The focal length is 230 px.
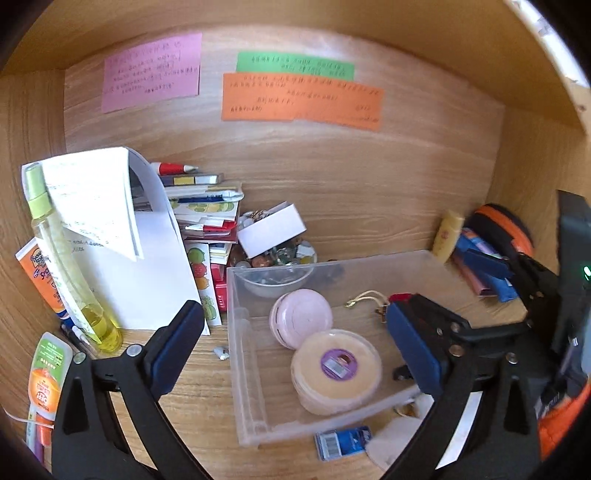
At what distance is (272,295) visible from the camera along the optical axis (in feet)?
0.810

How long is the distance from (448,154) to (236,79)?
1.150 feet

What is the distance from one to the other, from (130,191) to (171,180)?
13.4 centimetres

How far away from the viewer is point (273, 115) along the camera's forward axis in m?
0.247

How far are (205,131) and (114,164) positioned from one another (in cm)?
18.0

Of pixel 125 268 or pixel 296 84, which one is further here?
pixel 296 84

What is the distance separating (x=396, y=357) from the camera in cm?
21.4

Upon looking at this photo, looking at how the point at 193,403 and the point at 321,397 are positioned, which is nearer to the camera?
the point at 321,397

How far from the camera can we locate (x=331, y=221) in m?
0.336

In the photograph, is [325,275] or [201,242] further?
[325,275]

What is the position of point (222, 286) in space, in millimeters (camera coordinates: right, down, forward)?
(-77, 50, 228)

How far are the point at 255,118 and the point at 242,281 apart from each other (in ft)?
0.626

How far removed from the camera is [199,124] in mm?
234

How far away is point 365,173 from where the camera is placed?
30.8cm

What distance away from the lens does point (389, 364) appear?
20.7cm

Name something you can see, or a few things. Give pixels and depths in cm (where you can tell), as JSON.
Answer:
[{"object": "yellow-green spray bottle", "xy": [67, 259]}, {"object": "clear plastic bin", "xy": [236, 332]}, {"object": "white box", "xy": [272, 229], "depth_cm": 24.4}, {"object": "purple label", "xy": [336, 369], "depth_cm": 14.2}, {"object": "pink round case", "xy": [301, 321], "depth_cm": 20.0}]

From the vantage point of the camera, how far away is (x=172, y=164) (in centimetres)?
23.9

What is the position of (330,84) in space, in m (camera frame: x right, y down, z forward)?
(0.043, -0.191, 0.232)
